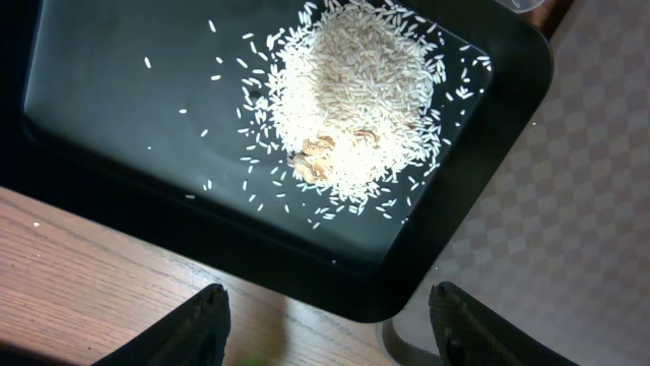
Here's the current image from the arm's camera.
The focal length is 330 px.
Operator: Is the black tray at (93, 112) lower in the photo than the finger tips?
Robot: no
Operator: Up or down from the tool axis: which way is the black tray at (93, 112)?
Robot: up
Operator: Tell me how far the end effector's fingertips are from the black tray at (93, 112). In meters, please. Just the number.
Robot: 0.191
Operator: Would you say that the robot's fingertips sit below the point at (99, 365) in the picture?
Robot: no
